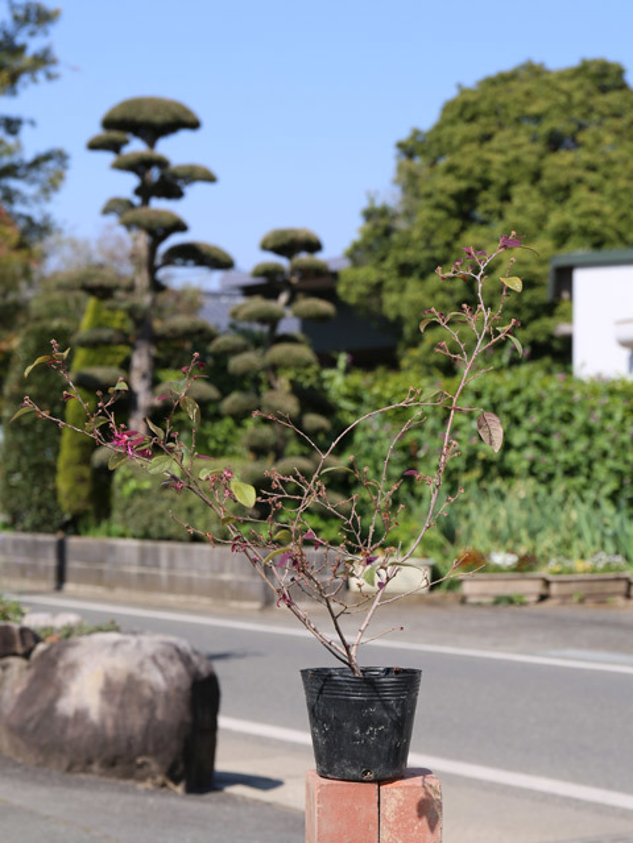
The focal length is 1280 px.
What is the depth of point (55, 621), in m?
8.016
